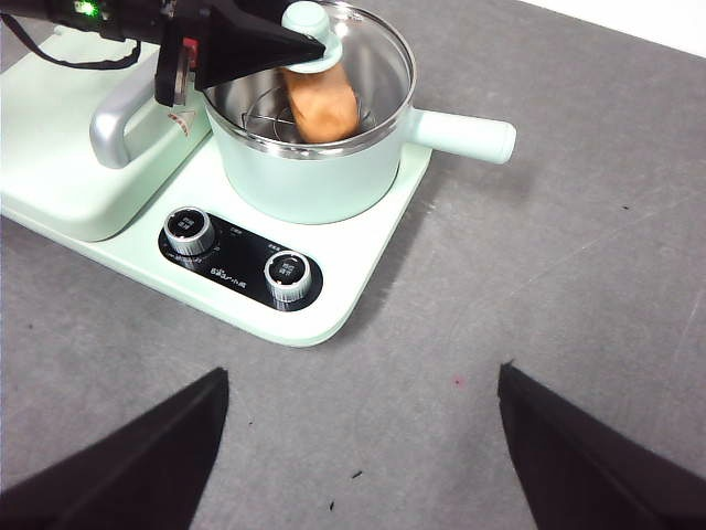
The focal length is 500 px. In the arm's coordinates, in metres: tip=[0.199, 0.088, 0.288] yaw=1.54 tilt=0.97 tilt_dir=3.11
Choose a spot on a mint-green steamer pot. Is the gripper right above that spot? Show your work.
Mint-green steamer pot: at (295, 181)
Going straight down, the gripper lands at: (359, 527)
Error right in the picture ~ -0.048 m
Error up in the picture ~ 0.204 m
Picture right, in the arm's axes = (cos(yaw), sin(yaw)) = (cos(1.54), sin(1.54)) = (0.031, 1.000)
Picture up, in the arm's axes = (-sin(yaw), cos(yaw)) = (-1.000, 0.031)
Move = error right * picture right + error up * picture up = -0.048 * (0.031, 1.000) + 0.204 * (-1.000, 0.031) = (-0.205, -0.042) m
Target = tip + move = (0.199, 0.088) + (-0.205, -0.042) = (-0.006, 0.046) m
Distance to move = sqrt((-0.205)**2 + (-0.042)**2) = 0.209 m
Lined up (within 0.02 m)? 0.209 >= 0.02, so no
